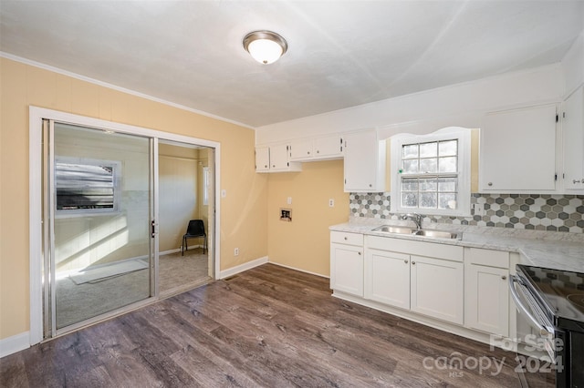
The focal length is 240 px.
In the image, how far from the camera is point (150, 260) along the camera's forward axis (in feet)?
9.87

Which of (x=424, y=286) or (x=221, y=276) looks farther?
(x=221, y=276)

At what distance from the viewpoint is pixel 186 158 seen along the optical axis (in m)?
5.34

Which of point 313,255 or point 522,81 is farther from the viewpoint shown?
point 313,255

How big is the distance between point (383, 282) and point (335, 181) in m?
1.62

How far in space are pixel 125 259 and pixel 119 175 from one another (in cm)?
100

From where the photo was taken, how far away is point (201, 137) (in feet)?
11.4

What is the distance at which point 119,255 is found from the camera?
2.80 meters

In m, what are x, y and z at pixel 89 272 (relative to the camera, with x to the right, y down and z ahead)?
(-2.18, 0.85, 2.59)

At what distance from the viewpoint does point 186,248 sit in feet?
17.3

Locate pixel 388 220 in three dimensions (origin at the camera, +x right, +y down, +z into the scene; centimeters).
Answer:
(130, 36, 322)

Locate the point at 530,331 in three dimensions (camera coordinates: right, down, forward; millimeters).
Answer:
(1322, 766, 1326)

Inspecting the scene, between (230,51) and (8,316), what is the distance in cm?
293

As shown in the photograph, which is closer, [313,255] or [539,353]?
[539,353]

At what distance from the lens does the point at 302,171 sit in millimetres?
4102

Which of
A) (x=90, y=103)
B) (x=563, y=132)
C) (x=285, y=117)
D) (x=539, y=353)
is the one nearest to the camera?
(x=539, y=353)

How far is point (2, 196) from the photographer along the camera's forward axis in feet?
6.59

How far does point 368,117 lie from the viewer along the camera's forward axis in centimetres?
311

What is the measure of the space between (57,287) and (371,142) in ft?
12.2

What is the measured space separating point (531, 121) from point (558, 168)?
477 mm

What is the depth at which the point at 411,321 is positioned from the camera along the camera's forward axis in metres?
2.59

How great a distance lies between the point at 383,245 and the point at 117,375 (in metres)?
2.68

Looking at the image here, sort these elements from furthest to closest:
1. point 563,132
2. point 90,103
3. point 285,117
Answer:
point 285,117 → point 90,103 → point 563,132
